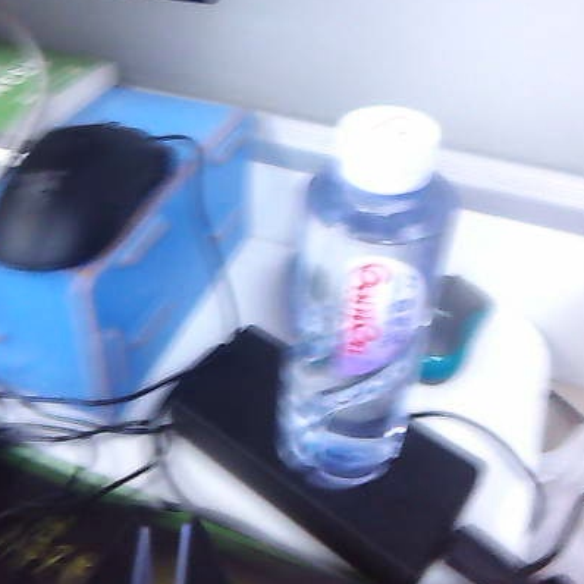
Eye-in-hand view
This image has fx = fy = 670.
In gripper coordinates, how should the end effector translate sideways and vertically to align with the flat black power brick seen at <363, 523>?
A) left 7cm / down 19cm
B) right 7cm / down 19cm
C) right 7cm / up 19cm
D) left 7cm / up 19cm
B
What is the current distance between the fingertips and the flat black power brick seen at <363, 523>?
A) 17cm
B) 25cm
B
